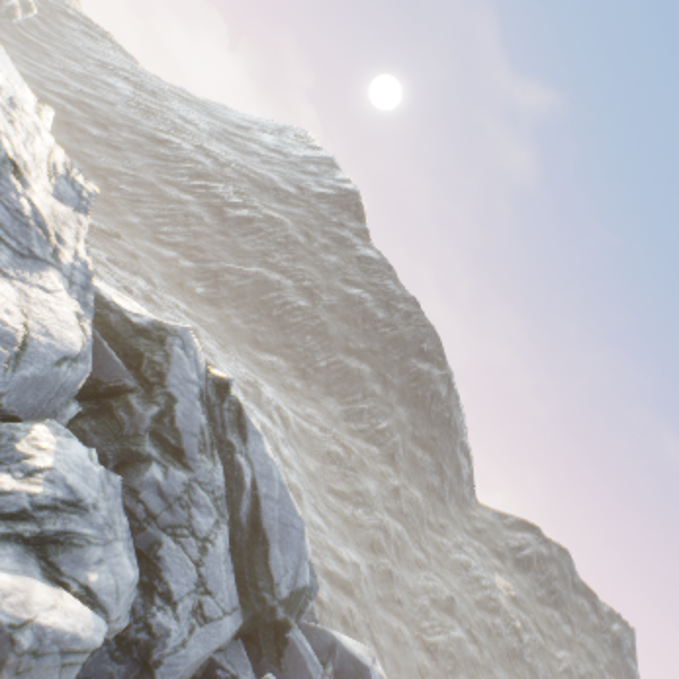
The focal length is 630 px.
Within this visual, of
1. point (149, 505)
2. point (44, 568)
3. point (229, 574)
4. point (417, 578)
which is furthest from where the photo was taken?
point (417, 578)

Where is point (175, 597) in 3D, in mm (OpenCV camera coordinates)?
(-4644, 7522, 19799)

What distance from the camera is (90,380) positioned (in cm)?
2245

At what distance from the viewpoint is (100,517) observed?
1718 cm

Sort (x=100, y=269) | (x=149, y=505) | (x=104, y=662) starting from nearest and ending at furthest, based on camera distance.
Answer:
(x=104, y=662)
(x=149, y=505)
(x=100, y=269)

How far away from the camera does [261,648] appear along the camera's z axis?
2425cm

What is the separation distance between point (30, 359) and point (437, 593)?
232ft

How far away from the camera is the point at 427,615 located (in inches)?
2805

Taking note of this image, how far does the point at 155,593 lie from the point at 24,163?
1268 centimetres

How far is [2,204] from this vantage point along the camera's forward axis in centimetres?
1681

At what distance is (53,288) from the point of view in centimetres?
1788

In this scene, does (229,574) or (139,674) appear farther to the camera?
(229,574)

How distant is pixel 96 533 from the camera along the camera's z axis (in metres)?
16.8

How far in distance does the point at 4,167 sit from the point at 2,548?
9299 mm

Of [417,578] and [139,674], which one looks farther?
[417,578]

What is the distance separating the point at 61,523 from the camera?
51.8 ft

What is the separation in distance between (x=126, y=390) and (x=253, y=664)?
431 inches

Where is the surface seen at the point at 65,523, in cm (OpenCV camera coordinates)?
(-619, 420, 1588)

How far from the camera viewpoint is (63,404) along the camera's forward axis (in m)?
18.7

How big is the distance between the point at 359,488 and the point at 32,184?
63741mm

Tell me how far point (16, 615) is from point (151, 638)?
6.89 meters

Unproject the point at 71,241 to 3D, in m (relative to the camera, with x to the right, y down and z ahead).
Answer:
(-7.68, -2.94, 19.50)

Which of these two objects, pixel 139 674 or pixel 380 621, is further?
pixel 380 621
